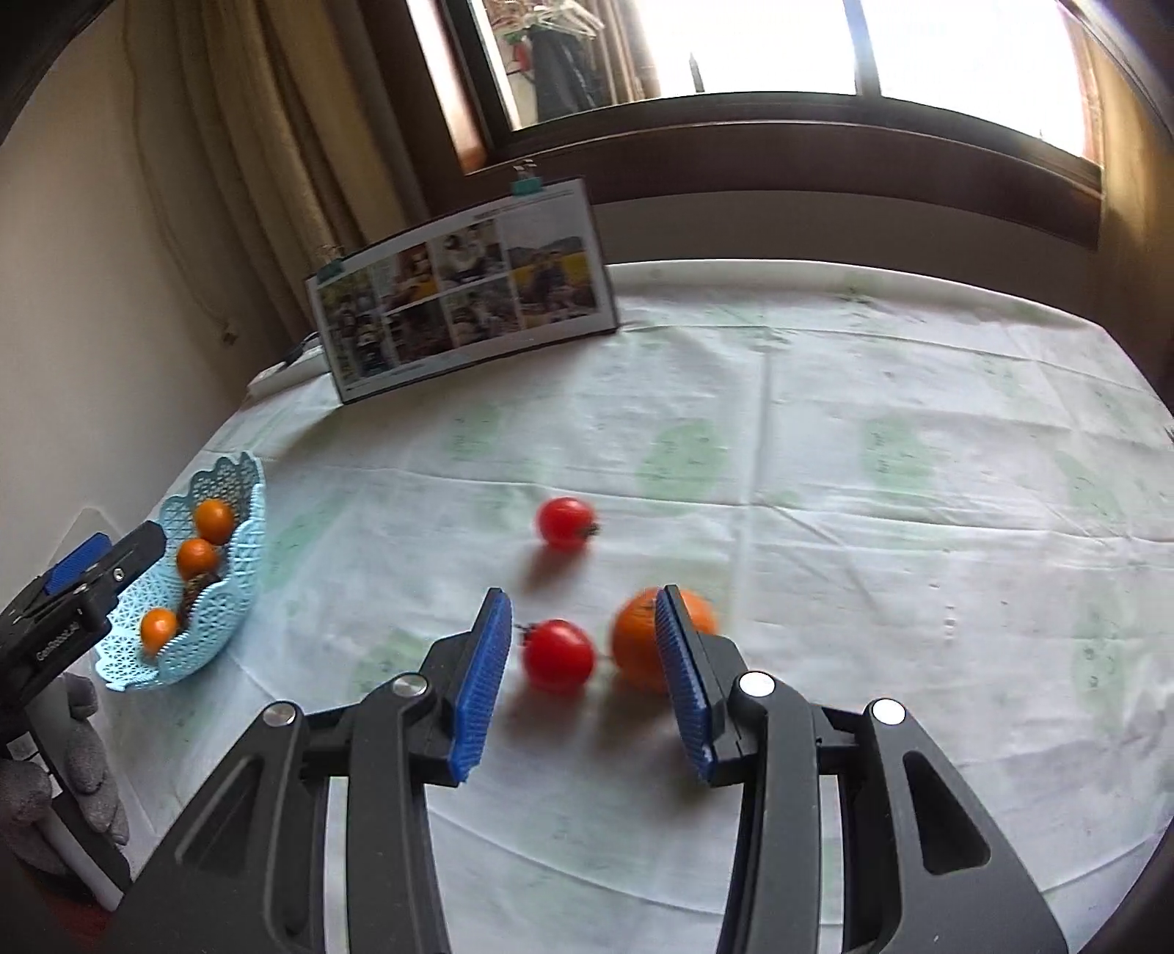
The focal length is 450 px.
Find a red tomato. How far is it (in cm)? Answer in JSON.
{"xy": [556, 650], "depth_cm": 15.6}
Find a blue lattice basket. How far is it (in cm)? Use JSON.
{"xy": [238, 481], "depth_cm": 29.2}
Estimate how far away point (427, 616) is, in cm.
20.7
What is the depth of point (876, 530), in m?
0.177
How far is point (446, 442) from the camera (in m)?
0.313
